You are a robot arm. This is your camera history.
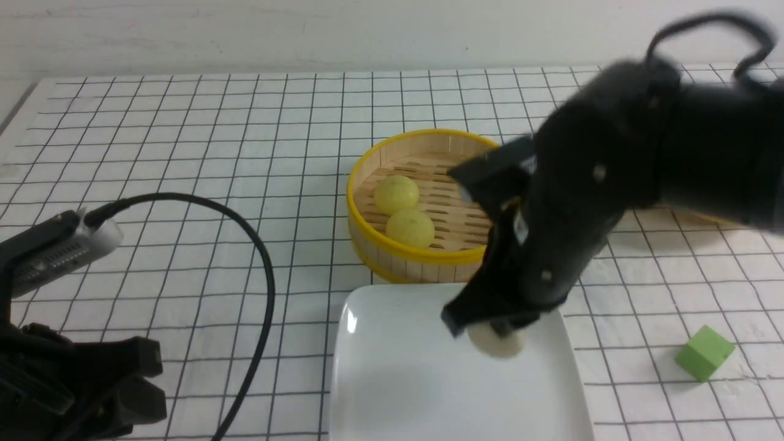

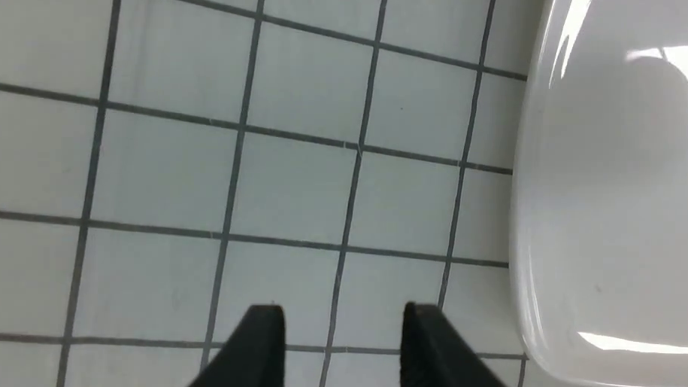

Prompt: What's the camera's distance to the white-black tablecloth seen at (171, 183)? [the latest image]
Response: About 234 mm.

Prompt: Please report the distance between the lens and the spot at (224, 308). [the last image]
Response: About 247 mm.

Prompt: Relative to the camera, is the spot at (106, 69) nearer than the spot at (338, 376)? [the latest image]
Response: Yep.

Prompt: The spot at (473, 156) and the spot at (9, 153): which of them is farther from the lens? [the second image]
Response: The spot at (473, 156).

